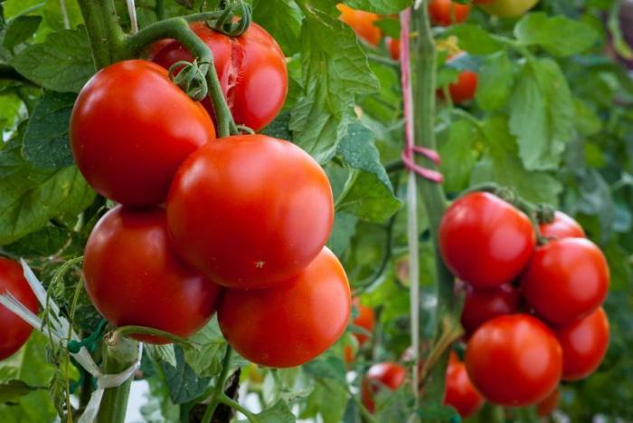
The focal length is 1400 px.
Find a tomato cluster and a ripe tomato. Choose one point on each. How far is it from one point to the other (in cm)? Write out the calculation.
Tomato cluster: at (209, 206), depth ≈ 59.1 cm
Ripe tomato: at (250, 211), depth ≈ 59.2 cm
Difference in the image plane ≈ 1.8 cm
Depth difference = 59.2 − 59.1 = 0.1 cm
Distance = √(difference in the image plane² + depth difference²) = √(1.8² + 0.1²) = 1.8 cm
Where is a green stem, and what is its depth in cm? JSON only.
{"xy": [196, 52], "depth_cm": 62.1}
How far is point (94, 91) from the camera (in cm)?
61.5
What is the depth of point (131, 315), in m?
0.626
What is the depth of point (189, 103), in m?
0.617
